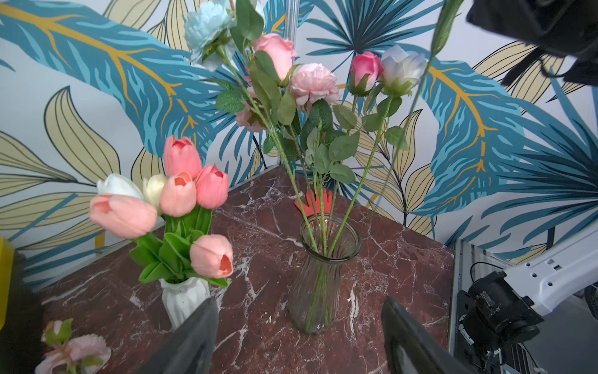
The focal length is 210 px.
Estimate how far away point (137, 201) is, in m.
0.187
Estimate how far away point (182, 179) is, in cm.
20.6
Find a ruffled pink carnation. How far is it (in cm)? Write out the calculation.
Position in the image: (312, 86)
Edge pixels: (291, 93), (336, 77)
Size in pixels = √((336 − 291)² + (93 − 77)²) = 48 px
Physical size ≈ 6.6 cm
Distance = focal length × physical size ÷ size in pixels = 210 × 6.6 ÷ 48 = 28.9 cm
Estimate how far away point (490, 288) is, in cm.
37.9
